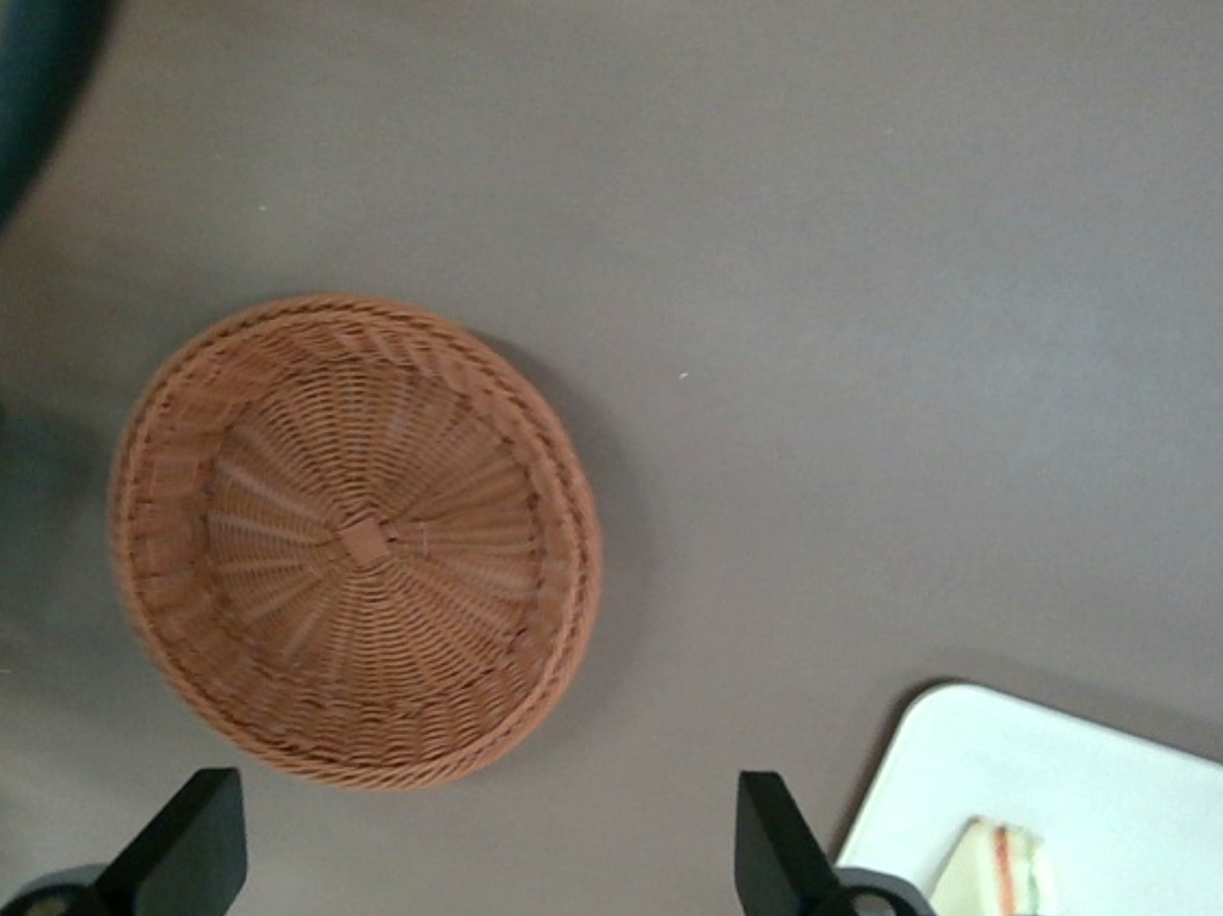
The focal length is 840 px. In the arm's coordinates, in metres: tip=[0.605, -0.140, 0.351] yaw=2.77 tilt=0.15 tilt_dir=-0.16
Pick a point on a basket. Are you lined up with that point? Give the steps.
Basket: at (359, 534)
Where the gripper would land: (620, 488)
Offset right in the image: about -0.158 m
Offset up in the image: about -0.028 m
Image right, in the arm's axes = (cos(yaw), sin(yaw)) = (cos(2.77), sin(2.77)) = (-0.932, 0.363)
Image up, in the arm's axes = (-sin(yaw), cos(yaw)) = (-0.363, -0.932)
Move = offset right * image right + offset up * image up = -0.158 * (-0.932, 0.363) + (-0.028) * (-0.363, -0.932) = (0.157, -0.031) m
Goal = tip + move = (0.605, -0.140) + (0.157, -0.031) = (0.762, -0.171) m
Length of the move = sqrt(0.157^2 + (-0.031)^2) = 0.160 m
Lined up (within 0.02 m)? 0.160 >= 0.02, so no
